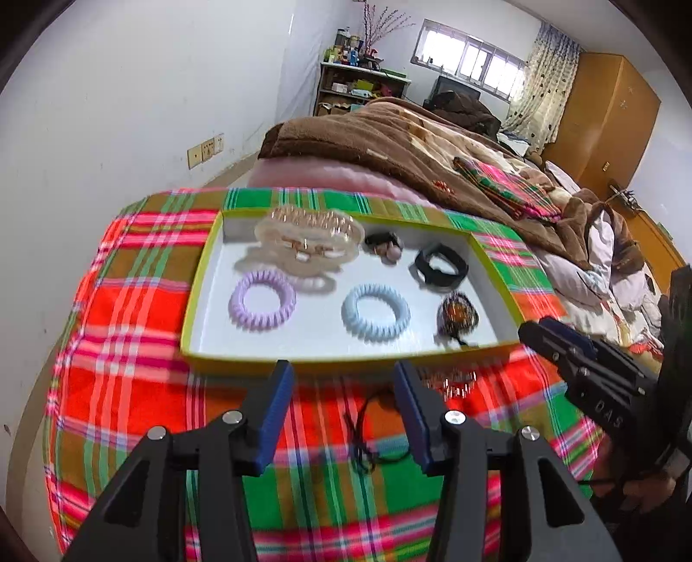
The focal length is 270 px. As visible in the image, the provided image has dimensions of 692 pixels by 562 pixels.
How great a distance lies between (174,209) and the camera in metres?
0.259

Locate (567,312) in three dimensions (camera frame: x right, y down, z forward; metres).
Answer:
(0.333, 0.022, 0.288)

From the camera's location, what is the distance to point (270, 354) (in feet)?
0.582

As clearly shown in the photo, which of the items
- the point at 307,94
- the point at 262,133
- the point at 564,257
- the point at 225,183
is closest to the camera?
the point at 564,257

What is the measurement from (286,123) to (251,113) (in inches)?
39.18

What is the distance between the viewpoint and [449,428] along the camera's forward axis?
0.230 ft

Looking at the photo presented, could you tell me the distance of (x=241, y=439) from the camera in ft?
0.229

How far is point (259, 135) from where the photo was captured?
1298 mm

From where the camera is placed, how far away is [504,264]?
317mm

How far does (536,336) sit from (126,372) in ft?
0.939

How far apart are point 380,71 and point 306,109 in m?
0.713

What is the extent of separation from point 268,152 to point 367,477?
0.505m

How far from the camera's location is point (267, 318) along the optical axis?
7.41 inches

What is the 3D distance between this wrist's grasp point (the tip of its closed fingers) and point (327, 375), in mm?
46

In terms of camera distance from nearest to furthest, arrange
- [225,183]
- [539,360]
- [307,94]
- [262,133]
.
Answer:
[539,360] < [225,183] < [262,133] < [307,94]

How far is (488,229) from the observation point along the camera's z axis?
36.9cm

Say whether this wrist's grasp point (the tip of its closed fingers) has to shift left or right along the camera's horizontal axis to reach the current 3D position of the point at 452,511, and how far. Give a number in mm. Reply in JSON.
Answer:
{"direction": "right", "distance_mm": 25}

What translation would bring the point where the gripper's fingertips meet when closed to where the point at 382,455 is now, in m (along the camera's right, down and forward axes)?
(0.027, 0.067, 0.017)

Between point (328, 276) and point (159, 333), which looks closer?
point (159, 333)

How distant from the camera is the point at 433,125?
2.940ft

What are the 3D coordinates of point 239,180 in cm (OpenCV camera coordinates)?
(-55.4, -63.3, 126.7)

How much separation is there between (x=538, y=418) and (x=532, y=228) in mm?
529

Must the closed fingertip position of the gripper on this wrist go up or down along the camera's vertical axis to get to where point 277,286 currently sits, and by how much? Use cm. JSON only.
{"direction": "up", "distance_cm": 4.3}

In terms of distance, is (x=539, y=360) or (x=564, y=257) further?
(x=564, y=257)

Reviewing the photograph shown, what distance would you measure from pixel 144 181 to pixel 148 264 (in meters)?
0.795

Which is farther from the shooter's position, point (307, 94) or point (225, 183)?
point (307, 94)

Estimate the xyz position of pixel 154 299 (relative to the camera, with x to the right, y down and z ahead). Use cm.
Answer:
(-15.4, 0.2, 18.0)
